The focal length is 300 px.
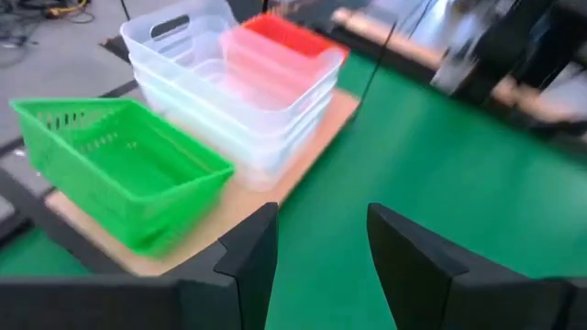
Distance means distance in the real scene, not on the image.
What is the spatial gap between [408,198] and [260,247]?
40.4cm

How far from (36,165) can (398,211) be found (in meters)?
0.415

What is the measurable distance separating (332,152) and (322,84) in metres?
0.183

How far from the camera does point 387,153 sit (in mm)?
490

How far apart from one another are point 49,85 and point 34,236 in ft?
5.757

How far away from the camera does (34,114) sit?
0.812 feet

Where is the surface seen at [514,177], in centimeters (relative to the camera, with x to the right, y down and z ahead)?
(37.1, 1.6, 49.9)

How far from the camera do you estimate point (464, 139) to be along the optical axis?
1.780ft

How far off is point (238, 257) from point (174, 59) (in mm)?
363

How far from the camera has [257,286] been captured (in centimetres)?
7.4

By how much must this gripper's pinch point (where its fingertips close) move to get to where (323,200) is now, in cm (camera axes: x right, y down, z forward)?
(2.8, 2.6, 30.2)

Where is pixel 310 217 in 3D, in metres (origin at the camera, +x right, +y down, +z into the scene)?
(0.019, 0.066, 0.391)

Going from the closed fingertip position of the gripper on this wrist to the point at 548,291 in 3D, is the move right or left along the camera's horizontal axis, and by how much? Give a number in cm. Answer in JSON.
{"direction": "right", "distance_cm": 2.2}

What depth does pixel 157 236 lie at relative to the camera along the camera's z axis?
0.258m

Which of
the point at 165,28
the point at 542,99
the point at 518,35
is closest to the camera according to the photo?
the point at 165,28

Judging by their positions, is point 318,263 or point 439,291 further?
point 318,263

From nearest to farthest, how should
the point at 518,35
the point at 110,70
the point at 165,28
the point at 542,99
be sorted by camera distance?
the point at 165,28
the point at 518,35
the point at 542,99
the point at 110,70

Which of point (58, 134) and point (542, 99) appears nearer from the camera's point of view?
point (58, 134)

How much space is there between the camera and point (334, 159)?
1.518 feet

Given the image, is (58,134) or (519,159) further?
(519,159)

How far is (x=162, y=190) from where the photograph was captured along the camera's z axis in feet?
1.052

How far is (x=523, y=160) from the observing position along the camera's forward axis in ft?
1.740

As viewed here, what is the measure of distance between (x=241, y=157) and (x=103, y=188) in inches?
4.89

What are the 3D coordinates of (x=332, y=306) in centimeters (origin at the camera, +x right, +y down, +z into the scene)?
(4.0, 15.3, 32.6)

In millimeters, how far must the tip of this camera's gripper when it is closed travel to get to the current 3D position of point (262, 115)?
175

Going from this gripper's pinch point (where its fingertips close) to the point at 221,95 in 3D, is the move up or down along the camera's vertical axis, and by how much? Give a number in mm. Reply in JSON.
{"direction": "up", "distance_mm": 86}

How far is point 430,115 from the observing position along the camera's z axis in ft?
1.874
